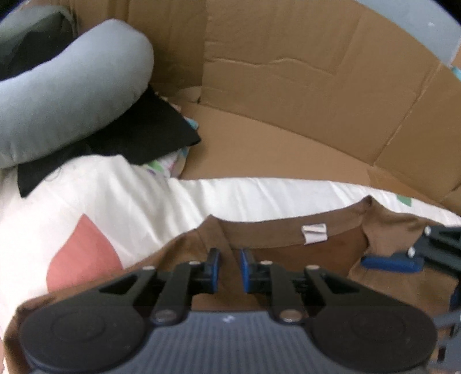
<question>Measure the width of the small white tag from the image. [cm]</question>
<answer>1.8</answer>
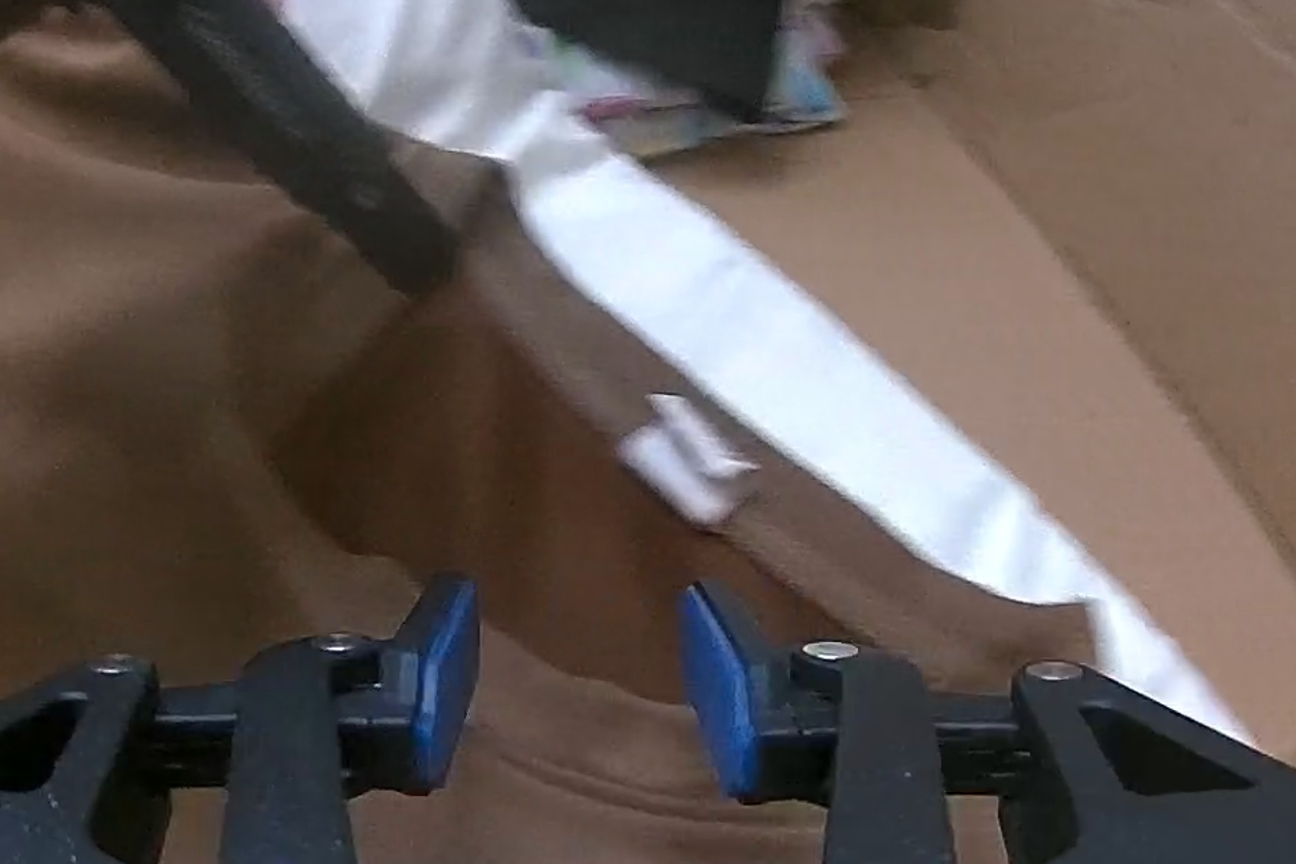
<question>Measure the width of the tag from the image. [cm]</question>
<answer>2.6</answer>
